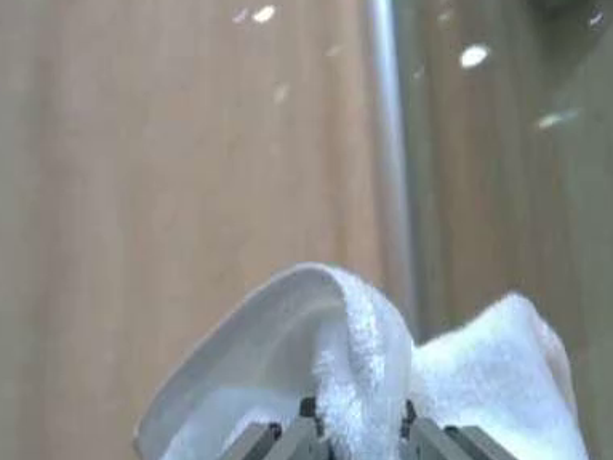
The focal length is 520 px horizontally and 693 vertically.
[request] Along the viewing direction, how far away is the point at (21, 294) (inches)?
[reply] Roughly 14.2 inches from the viewpoint.
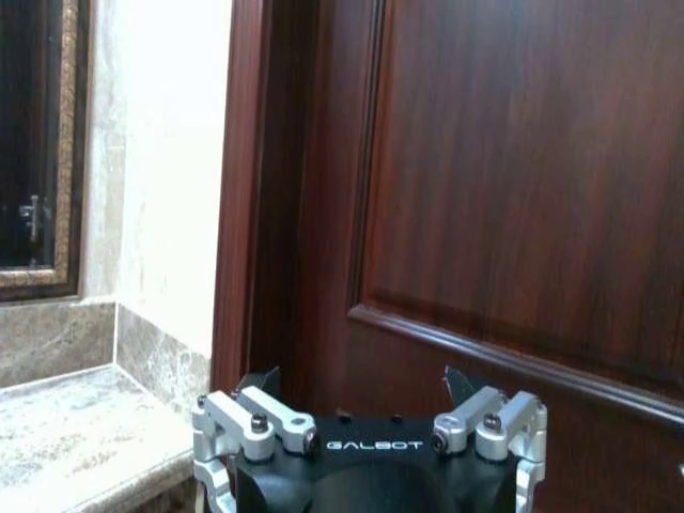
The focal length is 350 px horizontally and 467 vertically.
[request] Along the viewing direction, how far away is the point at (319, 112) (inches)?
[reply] Roughly 23.4 inches from the viewpoint.
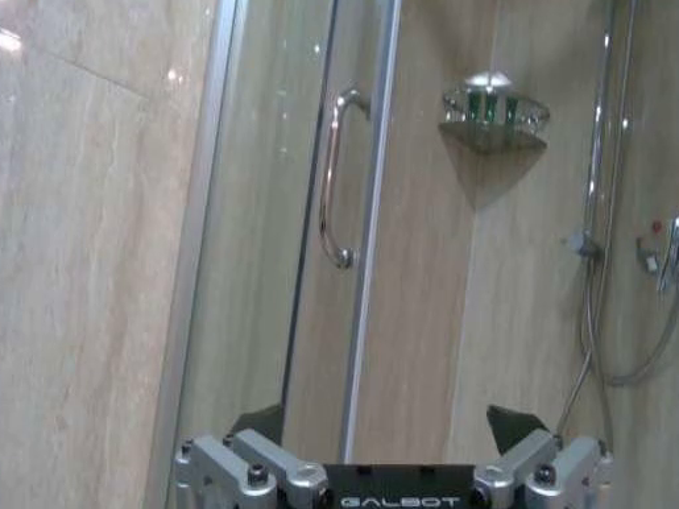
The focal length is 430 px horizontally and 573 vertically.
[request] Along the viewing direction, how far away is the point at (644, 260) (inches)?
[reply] Roughly 36.7 inches from the viewpoint.
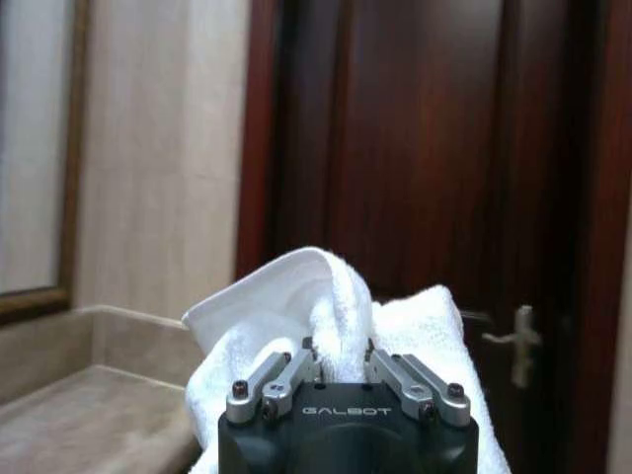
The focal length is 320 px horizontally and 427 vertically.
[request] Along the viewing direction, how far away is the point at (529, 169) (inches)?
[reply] Roughly 29.2 inches from the viewpoint.
